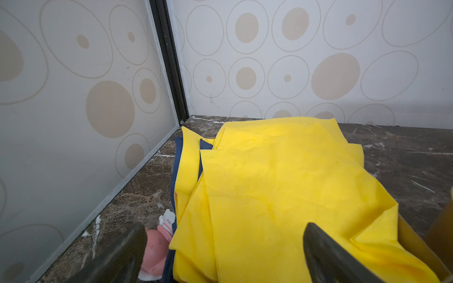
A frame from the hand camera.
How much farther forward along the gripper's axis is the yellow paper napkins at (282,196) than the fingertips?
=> 76 mm
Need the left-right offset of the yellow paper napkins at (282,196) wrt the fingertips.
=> Right by 67 mm
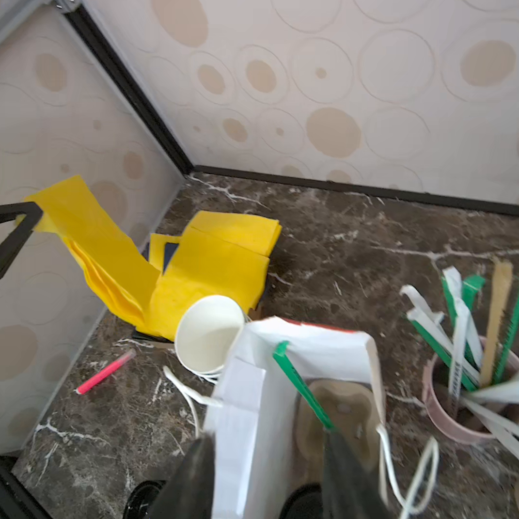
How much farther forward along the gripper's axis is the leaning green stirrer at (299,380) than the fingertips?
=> 208 mm
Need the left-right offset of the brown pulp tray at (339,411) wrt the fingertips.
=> Right by 98 mm
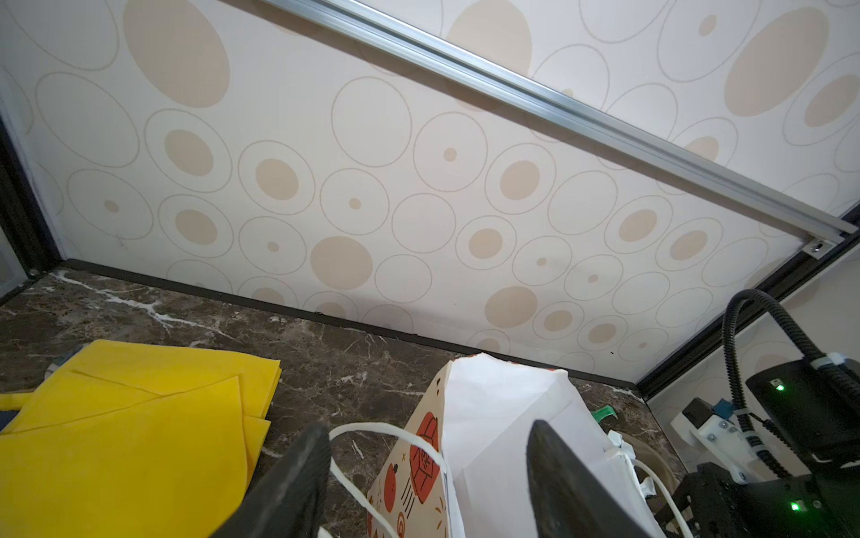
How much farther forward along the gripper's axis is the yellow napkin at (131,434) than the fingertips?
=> 128 mm
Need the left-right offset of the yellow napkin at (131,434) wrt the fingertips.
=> Left by 284 mm
